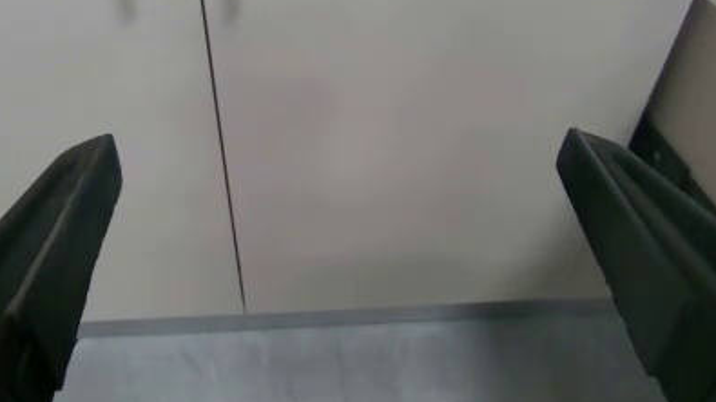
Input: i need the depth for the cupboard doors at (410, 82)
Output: 20.9 in
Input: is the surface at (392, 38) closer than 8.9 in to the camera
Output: no
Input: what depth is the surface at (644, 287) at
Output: 3.9 in
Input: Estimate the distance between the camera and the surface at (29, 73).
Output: 18.2 in
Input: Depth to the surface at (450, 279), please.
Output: 29.9 in
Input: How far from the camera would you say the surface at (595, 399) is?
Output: 32.8 in
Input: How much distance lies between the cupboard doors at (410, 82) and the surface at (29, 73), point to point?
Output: 13.0 in
